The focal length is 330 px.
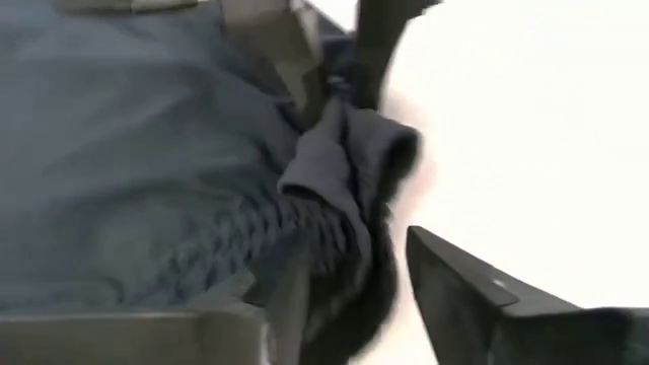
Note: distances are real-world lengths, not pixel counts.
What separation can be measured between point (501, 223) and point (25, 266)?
0.744 ft

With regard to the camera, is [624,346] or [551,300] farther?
[551,300]

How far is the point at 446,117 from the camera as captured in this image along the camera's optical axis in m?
0.166

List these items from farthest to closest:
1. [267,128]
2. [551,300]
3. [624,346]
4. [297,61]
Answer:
[267,128], [297,61], [551,300], [624,346]

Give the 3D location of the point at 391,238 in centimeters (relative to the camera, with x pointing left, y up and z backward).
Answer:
(-3.0, -2.4, -15.0)

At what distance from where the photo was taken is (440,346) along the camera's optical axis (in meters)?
0.080

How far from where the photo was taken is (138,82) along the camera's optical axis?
7.40 inches

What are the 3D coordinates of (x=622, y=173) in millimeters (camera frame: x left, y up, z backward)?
(-126, 5, -139)

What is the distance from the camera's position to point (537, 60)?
0.545 ft

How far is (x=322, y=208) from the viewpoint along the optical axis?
142 mm

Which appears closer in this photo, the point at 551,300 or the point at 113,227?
the point at 551,300

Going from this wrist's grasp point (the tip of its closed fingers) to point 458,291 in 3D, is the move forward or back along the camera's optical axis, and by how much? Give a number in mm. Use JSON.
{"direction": "back", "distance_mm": 40}

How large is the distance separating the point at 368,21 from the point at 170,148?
12.0 centimetres

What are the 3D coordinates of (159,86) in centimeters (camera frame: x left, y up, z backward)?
(9.6, 5.7, -18.6)

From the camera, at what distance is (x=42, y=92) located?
19.4 centimetres

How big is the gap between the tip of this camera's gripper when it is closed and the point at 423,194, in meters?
0.060

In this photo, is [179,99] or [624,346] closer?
[624,346]

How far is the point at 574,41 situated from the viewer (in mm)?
165

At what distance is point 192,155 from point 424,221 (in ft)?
0.399

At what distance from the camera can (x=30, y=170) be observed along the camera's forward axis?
17.6 cm

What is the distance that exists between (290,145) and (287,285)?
0.111m

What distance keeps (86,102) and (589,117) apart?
0.264 meters

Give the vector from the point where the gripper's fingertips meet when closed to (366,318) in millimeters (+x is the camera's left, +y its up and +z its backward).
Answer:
(-7, -38, -32)

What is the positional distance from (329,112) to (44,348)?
0.127 meters

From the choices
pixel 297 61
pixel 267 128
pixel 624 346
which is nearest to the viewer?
pixel 624 346

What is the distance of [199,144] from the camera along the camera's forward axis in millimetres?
175

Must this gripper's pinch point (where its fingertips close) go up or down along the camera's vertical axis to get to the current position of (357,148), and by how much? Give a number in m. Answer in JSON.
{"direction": "up", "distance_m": 0.036}
